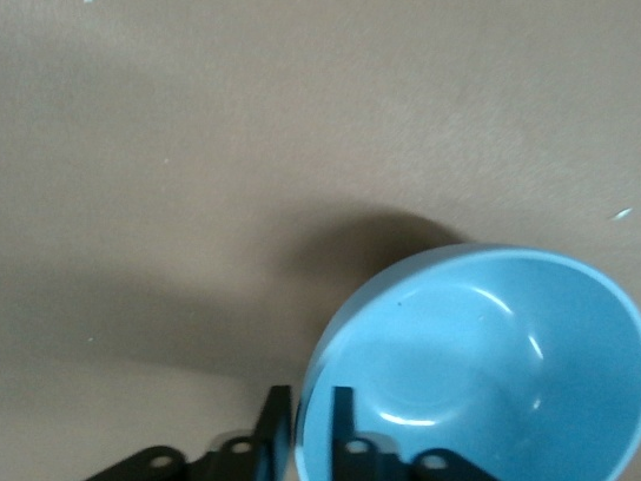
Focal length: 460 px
Input: Let me know the depth of the blue bowl at (x=489, y=377). I need it in centimetres.
Output: The blue bowl at (x=489, y=377) sits about 19.1 centimeters away.
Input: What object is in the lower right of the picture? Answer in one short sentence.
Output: It is a shiny blue bowl.
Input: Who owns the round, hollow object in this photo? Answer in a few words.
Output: Can't tell from the photo.
Input: How far do you reckon the blue bowl at (x=489, y=377) is from the surface at (x=211, y=387) in centimetres?
Output: I get 11.9 centimeters.
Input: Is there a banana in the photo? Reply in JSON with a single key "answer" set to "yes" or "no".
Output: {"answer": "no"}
Input: Depth reading at the surface at (x=349, y=100) in centimetres?
Output: Its depth is about 17.3 centimeters.
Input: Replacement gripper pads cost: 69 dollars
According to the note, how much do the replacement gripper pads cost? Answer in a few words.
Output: 69 dollars
